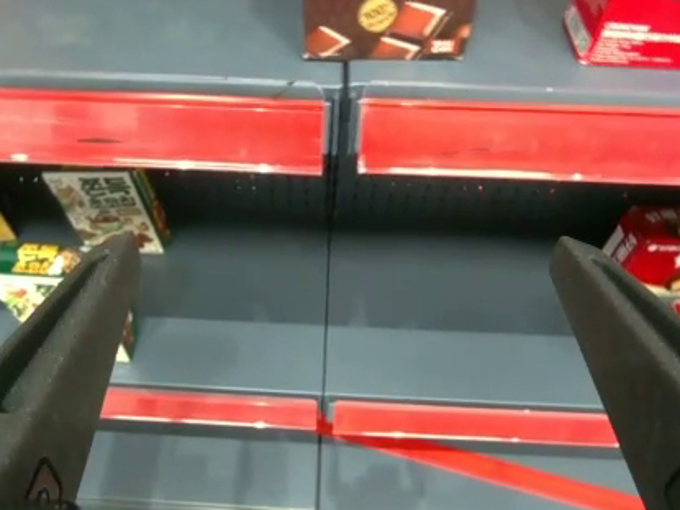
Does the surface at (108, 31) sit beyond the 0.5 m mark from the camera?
nope
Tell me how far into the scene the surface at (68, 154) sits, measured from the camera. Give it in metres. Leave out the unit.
0.280
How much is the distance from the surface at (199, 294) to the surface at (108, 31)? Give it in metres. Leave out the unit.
0.409
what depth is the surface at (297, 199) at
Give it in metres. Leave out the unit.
0.735
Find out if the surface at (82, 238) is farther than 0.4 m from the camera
yep
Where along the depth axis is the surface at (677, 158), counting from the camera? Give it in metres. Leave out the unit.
0.285
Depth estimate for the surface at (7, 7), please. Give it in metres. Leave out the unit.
0.312
